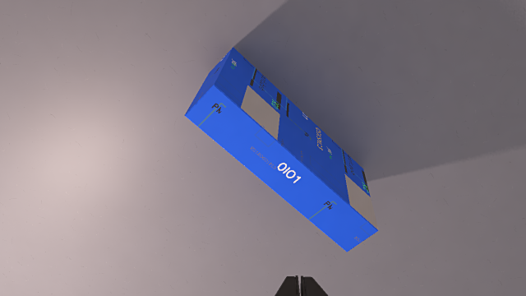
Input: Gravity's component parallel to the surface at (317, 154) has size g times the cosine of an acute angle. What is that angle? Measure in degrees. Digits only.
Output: 0
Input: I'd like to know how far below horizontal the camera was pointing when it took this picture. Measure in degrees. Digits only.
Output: 61
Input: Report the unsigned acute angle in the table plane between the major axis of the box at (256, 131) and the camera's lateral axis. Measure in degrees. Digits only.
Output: 43
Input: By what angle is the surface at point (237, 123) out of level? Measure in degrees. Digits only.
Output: 0
